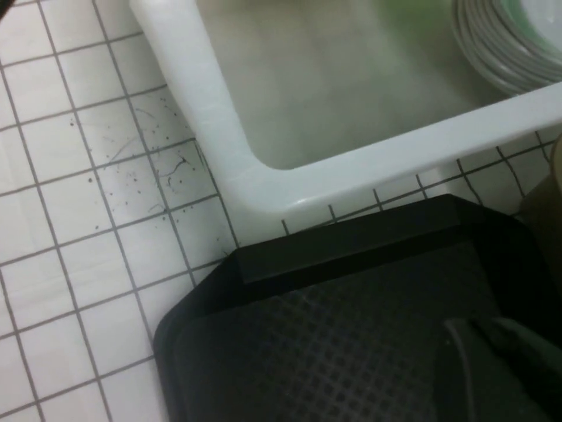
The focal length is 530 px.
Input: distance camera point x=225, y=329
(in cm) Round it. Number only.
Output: 37
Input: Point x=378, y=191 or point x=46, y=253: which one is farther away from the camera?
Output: point x=378, y=191
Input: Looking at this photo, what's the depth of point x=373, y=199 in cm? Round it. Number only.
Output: 42
